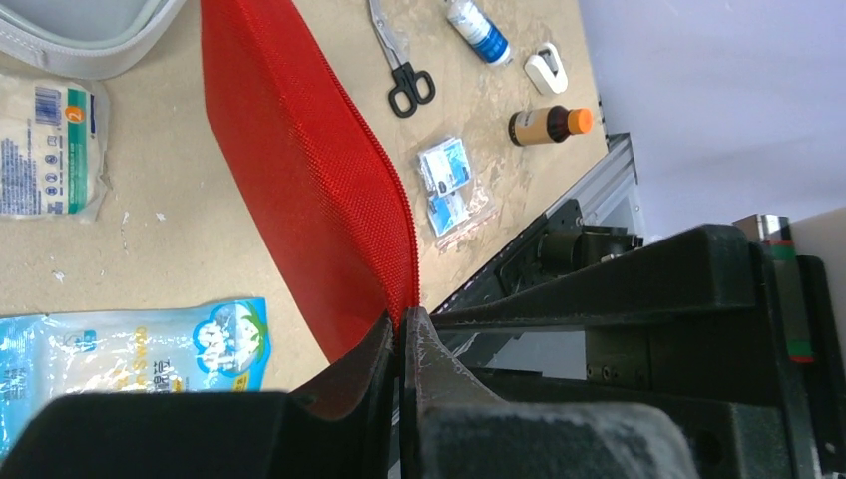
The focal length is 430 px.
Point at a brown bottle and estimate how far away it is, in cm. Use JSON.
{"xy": [545, 125], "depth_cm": 51.6}
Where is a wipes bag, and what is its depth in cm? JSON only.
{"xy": [198, 348], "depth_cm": 32.7}
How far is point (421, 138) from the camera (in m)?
0.468
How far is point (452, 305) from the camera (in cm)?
51.9
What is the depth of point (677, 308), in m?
0.112
